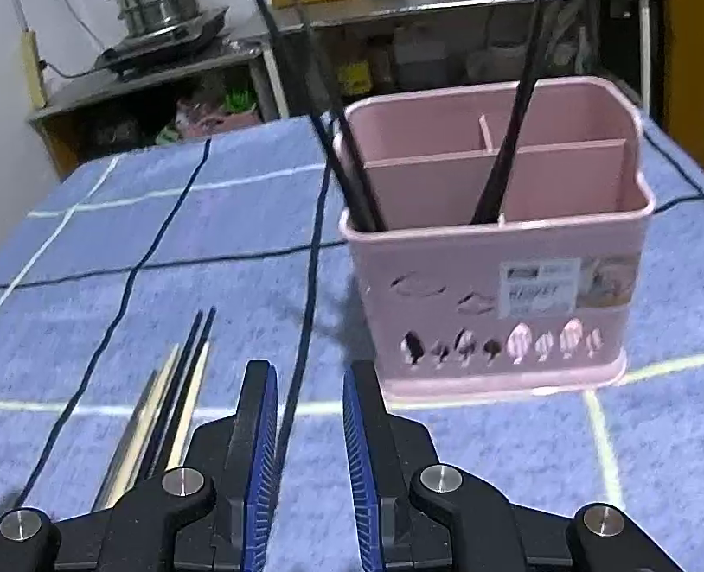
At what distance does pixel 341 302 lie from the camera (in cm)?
36.5

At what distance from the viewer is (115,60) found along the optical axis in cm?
123.4

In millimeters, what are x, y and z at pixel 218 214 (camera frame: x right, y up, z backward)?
(-130, 69, -505)

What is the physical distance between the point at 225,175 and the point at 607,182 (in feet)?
1.42

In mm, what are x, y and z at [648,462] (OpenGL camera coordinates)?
(147, -89, -224)

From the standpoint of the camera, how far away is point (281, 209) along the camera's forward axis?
483 mm

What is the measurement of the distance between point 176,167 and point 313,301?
35.1 cm

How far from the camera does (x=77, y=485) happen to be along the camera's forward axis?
0.27 meters

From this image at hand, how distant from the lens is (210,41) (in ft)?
4.45

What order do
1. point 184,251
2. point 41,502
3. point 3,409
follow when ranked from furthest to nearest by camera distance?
point 184,251
point 3,409
point 41,502

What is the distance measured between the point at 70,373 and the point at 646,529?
0.38 m

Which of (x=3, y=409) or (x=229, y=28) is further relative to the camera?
(x=229, y=28)

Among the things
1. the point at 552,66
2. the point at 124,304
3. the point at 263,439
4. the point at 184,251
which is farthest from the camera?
the point at 552,66

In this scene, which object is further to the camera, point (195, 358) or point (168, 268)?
point (168, 268)

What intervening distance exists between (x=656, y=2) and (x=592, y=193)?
1387 mm

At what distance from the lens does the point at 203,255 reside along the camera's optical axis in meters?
0.45

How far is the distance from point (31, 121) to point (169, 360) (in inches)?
52.55

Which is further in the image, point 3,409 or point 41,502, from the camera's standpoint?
point 3,409

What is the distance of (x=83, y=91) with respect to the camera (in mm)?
1310

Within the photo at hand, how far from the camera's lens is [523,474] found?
9.40 inches

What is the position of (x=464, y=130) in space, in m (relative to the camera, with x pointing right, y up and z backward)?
(0.064, 0.087, -0.288)

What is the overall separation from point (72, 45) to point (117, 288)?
1488mm

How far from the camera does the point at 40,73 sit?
1.27 m
